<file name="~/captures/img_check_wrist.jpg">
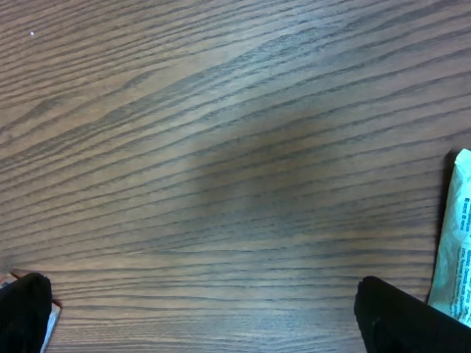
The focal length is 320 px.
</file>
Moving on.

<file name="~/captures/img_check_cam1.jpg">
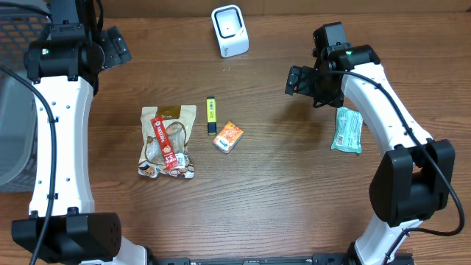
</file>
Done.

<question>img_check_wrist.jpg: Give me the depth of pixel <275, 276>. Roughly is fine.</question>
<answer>about 0.21 metres</answer>
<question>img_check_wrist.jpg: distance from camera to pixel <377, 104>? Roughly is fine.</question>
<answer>about 0.18 metres</answer>
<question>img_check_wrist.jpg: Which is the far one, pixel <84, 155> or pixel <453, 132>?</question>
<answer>pixel <84, 155></answer>
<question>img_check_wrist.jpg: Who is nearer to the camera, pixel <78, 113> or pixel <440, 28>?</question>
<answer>pixel <440, 28></answer>
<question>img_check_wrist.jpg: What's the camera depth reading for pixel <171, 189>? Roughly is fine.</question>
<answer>about 0.21 metres</answer>
